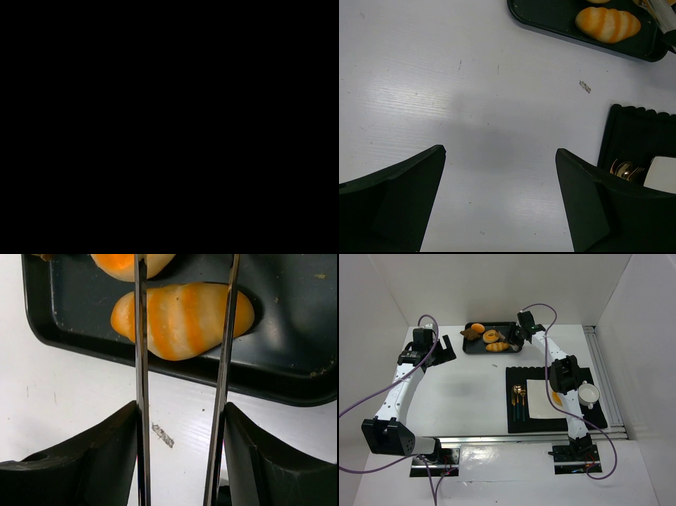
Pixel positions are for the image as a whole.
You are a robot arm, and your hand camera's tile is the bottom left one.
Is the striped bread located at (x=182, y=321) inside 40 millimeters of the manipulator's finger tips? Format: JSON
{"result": false}
